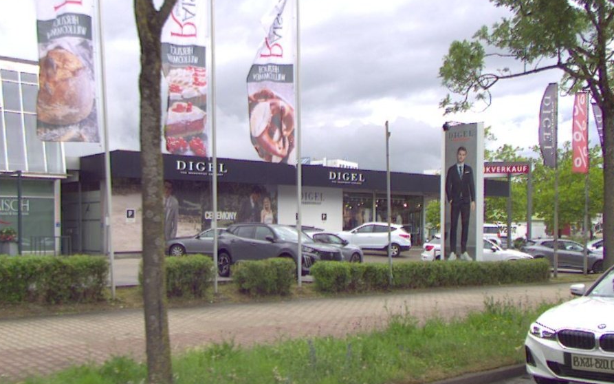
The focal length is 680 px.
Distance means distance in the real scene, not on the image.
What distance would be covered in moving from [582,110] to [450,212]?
7308 millimetres

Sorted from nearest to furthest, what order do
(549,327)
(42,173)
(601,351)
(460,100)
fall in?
1. (601,351)
2. (549,327)
3. (460,100)
4. (42,173)

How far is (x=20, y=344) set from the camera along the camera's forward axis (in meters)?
8.09

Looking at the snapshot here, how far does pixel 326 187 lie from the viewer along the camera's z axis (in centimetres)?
3843

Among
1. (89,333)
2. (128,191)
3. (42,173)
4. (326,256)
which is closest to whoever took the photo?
(89,333)

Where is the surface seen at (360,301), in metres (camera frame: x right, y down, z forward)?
(1.13, 2.28, 14.92)

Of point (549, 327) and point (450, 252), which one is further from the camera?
point (450, 252)

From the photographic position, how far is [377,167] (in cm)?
3918

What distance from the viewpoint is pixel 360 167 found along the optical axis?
3820cm

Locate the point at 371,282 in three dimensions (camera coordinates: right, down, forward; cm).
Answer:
(160, 223, 1754)

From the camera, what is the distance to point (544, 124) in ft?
83.6

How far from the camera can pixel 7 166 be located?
26.4m

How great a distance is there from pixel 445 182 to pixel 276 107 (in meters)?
10.2

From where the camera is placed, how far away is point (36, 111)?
465 inches

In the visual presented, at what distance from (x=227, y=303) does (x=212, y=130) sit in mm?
3492

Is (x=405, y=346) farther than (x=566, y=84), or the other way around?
(x=566, y=84)

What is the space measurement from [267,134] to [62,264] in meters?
5.81

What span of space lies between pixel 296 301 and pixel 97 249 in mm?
17864

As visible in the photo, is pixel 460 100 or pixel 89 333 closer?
pixel 89 333

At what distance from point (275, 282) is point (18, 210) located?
56.3 feet

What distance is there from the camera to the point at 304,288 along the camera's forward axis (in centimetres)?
1608

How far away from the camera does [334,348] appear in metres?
7.53

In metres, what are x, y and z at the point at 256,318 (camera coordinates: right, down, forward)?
(-0.87, 2.05, 11.35)
